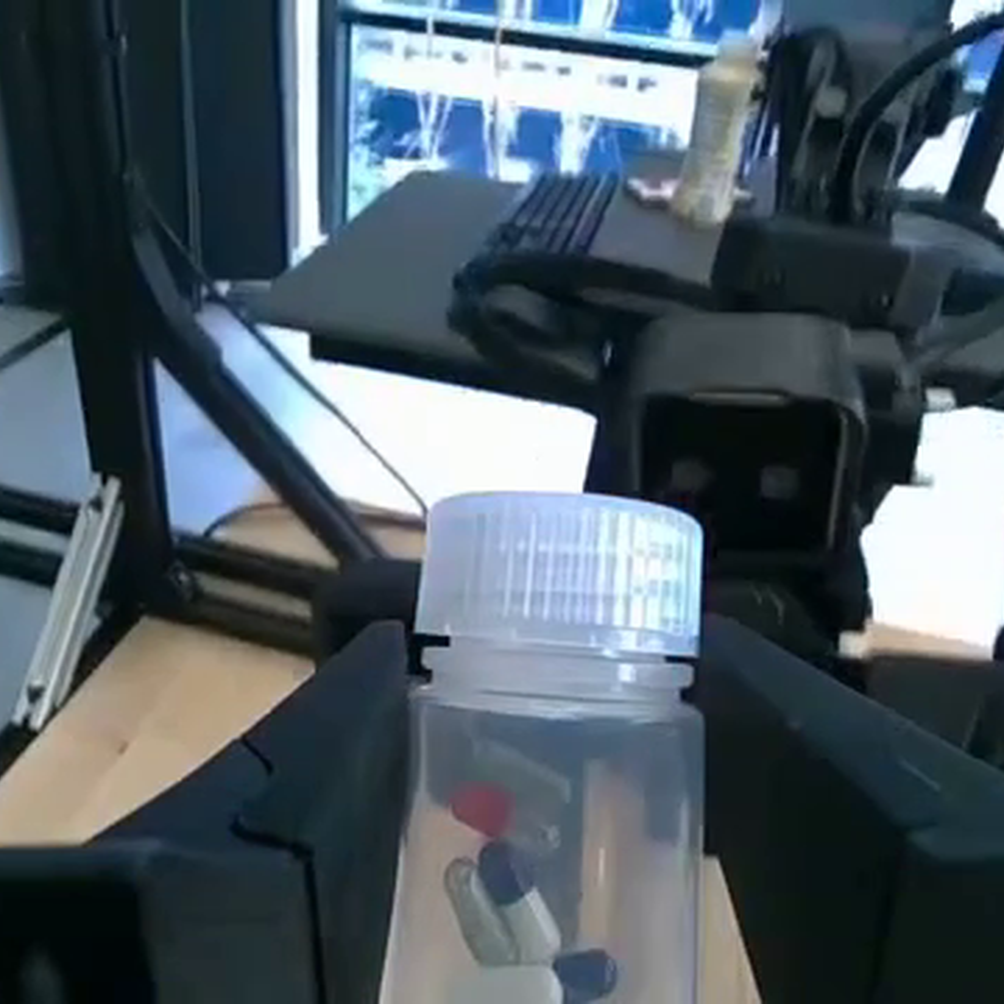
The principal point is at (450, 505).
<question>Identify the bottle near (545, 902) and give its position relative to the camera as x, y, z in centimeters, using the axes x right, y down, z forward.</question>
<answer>(0.8, 4.0, 9.1)</answer>
